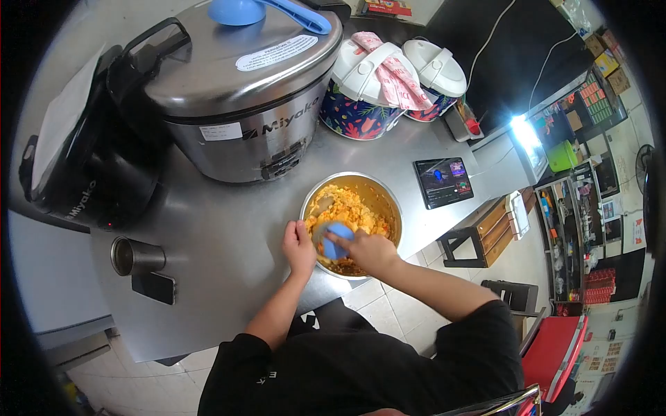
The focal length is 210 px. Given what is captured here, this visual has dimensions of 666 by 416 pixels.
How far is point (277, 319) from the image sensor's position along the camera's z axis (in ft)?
1.072

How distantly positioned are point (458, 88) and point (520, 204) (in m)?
1.250

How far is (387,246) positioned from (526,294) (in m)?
1.772

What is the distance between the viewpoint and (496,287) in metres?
1.404

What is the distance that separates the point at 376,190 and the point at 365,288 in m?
0.978

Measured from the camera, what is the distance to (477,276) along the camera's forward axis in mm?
1606

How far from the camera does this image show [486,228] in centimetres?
111.7

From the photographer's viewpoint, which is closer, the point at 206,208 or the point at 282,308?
the point at 282,308

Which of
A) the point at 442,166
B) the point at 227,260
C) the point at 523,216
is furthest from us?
the point at 523,216

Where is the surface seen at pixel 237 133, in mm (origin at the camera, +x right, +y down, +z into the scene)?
(-141, -103, 271)

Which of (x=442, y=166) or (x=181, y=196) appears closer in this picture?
(x=181, y=196)

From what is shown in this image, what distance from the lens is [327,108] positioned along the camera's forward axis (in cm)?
52.8

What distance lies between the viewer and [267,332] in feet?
1.019

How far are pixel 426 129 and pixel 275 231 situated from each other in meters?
0.640

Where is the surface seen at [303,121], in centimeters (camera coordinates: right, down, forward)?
(-6.4, -16.7, 40.3)

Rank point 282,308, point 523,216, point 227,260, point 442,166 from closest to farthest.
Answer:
point 282,308 < point 227,260 < point 442,166 < point 523,216

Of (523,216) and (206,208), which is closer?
(206,208)

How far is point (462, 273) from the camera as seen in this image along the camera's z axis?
156.2 cm

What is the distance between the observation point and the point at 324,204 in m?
0.538

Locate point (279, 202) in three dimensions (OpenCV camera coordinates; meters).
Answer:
(-0.150, -0.007, 0.555)

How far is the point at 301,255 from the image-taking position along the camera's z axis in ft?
1.262

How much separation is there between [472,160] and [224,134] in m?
0.880

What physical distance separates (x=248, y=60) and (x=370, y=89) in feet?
0.959
